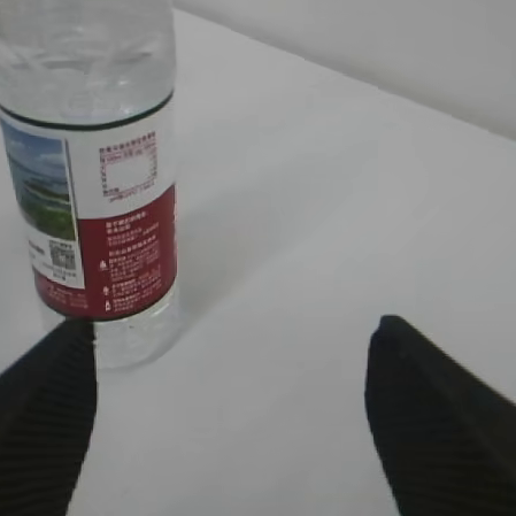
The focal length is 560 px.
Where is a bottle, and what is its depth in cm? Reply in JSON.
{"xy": [76, 38], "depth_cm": 16.9}
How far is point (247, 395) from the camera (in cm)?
24.7
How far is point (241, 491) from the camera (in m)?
0.214
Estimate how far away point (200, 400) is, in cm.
24.4
